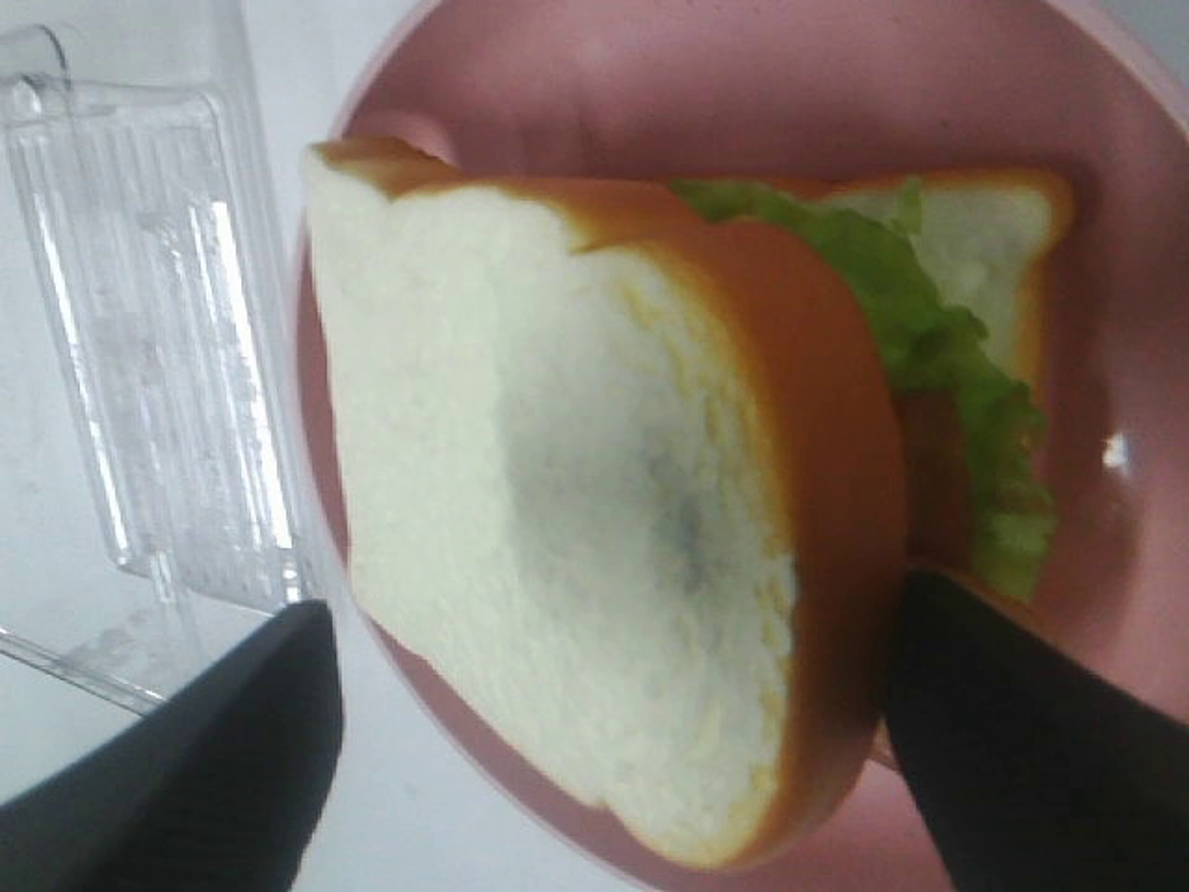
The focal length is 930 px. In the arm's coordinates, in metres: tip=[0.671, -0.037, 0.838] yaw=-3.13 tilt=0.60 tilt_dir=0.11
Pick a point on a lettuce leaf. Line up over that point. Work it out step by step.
Lettuce leaf: pixel (931, 339)
Where the gripper would land: (596, 654)
Error right in the picture ≈ 0.022 m
Error up in the picture ≈ 0.030 m
Picture right, in the arm's axes = (cos(yaw), sin(yaw)) = (cos(-3.13), sin(-3.13)) = (-1.000, -0.012)
Picture up, in the arm's axes = (-sin(yaw), cos(yaw)) = (0.012, -1.000)
Move = error right × picture right + error up × picture up = 0.022 × (-1.000, -0.012) + 0.030 × (0.012, -1.000) = (-0.022, -0.030) m
New position = tip + move = (0.671, -0.037) + (-0.022, -0.030) = (0.649, -0.067) m
Distance to move = √((-0.022)² + (-0.030)²) = 0.037 m
Already lined up (within 0.02 m)? 0.037 ≥ 0.02, so no
